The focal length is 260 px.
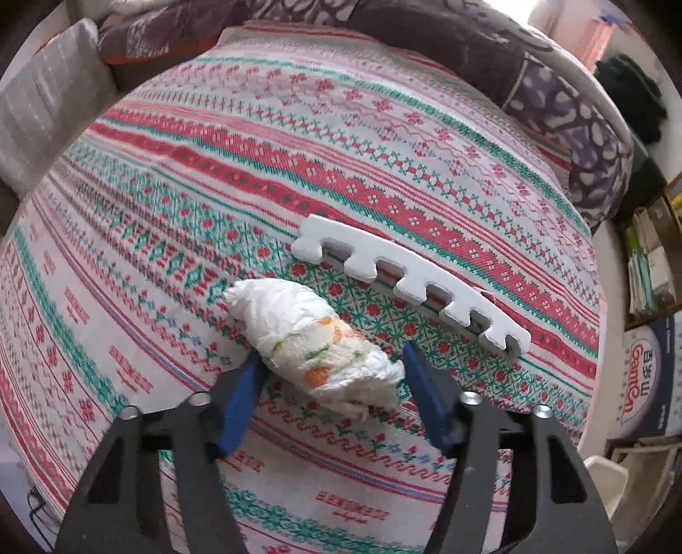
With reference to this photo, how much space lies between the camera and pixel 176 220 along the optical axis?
0.461ft

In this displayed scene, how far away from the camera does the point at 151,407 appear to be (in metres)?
0.103

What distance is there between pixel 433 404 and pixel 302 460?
72 millimetres

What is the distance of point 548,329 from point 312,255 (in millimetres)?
169

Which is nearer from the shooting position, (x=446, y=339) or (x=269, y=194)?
(x=446, y=339)

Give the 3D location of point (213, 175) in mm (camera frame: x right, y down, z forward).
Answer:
(-83, -73, 154)

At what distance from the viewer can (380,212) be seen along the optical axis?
155 millimetres

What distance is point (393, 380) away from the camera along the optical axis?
102 millimetres

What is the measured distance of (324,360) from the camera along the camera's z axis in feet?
0.309

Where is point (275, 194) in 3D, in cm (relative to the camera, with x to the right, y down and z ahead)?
(-3.7, -5.4, 15.2)

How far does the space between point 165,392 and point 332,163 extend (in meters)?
0.172

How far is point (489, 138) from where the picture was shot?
19.8 cm

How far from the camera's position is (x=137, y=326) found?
0.117 metres

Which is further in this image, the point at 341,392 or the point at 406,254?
the point at 406,254

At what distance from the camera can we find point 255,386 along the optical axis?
0.096m

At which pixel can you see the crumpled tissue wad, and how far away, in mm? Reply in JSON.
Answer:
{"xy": [310, 341], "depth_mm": 94}

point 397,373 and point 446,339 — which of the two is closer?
point 397,373

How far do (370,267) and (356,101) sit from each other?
6.30 inches

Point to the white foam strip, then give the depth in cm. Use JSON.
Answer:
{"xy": [408, 284], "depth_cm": 12.6}

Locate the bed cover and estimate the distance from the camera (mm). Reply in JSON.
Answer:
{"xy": [213, 161], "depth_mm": 158}
